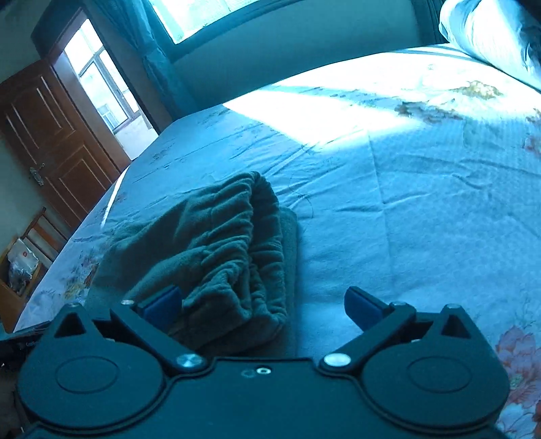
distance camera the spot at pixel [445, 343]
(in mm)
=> 56mm
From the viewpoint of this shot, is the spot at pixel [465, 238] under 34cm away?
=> yes
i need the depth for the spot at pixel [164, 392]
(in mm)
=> 46mm
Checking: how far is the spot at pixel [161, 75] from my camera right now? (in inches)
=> 47.9in
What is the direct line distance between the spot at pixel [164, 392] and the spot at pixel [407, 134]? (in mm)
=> 361mm
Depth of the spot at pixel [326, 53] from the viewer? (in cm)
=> 105.1cm
